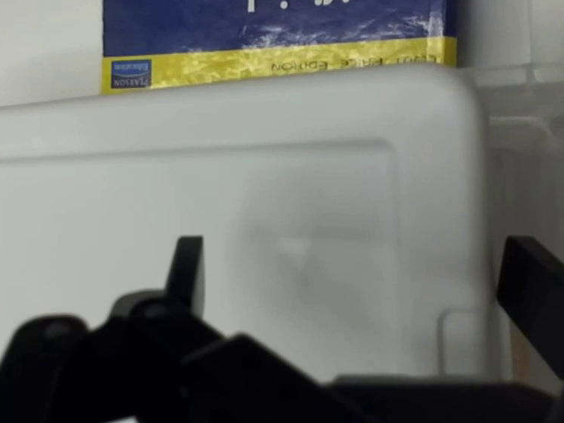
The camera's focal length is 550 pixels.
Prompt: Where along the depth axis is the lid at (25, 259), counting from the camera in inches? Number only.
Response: 8.4

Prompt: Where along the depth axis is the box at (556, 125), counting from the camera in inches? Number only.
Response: 9.9

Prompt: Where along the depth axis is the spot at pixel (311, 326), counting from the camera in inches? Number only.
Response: 7.0

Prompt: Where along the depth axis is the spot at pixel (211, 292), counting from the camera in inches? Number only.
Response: 7.4

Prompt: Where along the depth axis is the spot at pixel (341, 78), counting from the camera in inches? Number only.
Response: 6.5

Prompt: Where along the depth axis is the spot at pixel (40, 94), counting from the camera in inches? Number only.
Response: 14.2

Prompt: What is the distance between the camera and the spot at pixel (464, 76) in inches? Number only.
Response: 6.3

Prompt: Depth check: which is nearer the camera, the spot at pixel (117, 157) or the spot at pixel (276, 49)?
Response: spot at pixel (117, 157)

